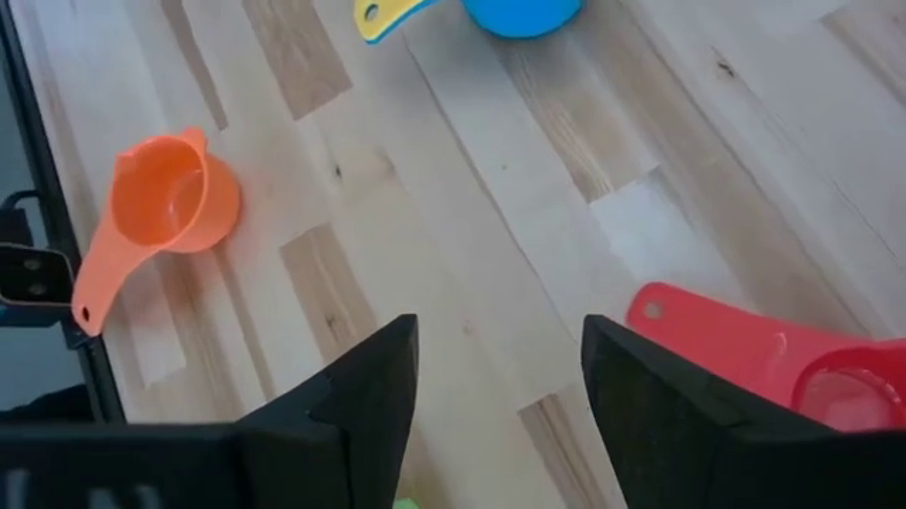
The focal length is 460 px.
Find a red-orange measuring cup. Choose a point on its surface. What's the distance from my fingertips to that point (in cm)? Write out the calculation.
Where the fingertips would meet: at (503, 336), depth: about 10.9 cm
Red-orange measuring cup: at (171, 209), depth: about 30.5 cm
Forward = object depth - fingertip depth = 30.5 - 10.9 = 19.6 cm
Right of the fingertips: about -20.3 cm
Down from the fingertips: about -5.1 cm
Total distance = sqrt(forward^2 + right^2 + down^2) = sqrt(19.6^2 + (-20.3)^2 + (-5.1)^2) = 28.7 cm
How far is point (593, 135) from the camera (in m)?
0.261
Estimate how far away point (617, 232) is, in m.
0.249
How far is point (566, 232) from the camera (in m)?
0.255
